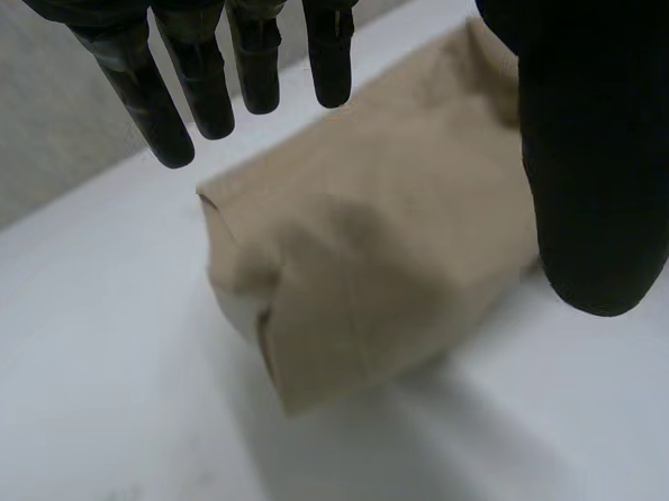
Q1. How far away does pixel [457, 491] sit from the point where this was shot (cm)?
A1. About 15.9 cm.

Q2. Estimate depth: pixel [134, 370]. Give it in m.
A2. About 0.282 m.

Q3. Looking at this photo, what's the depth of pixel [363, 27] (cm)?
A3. About 76.5 cm.

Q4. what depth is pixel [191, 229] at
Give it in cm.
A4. About 40.8 cm.

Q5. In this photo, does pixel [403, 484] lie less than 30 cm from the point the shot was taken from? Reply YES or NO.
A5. YES.

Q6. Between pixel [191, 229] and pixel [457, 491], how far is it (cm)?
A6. About 32.3 cm.

